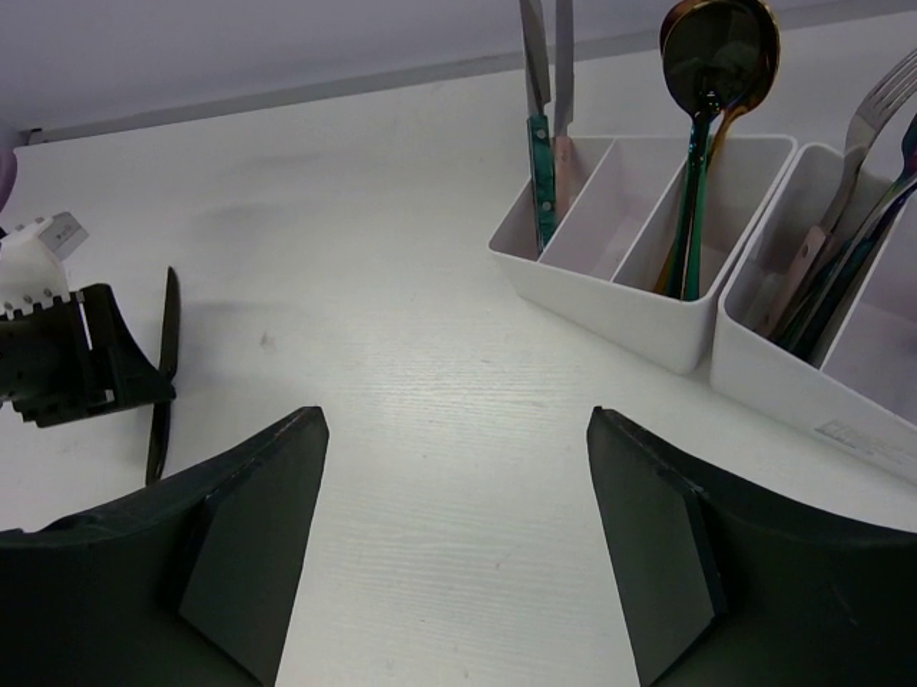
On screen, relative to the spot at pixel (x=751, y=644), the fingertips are higher.
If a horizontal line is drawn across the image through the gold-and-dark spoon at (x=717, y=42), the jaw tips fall below it.
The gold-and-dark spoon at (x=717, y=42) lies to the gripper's right.
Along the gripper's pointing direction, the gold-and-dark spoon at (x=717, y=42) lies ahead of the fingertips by 17.1 cm.
